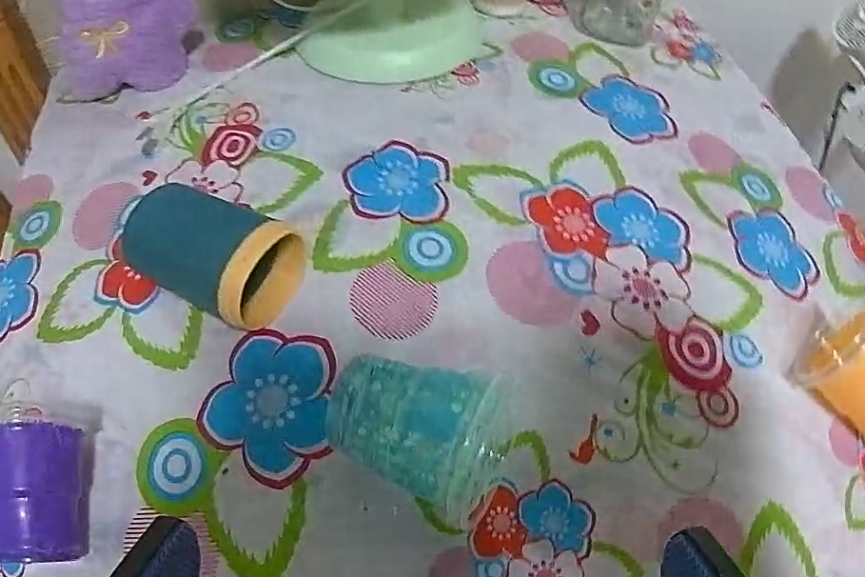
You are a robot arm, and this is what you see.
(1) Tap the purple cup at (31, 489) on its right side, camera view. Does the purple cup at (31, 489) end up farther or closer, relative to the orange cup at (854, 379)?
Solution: farther
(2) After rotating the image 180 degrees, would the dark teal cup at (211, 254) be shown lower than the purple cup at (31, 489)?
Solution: yes
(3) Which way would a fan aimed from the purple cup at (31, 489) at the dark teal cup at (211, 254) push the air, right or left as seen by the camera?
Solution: right
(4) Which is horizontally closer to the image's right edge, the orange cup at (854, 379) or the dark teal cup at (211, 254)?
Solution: the orange cup
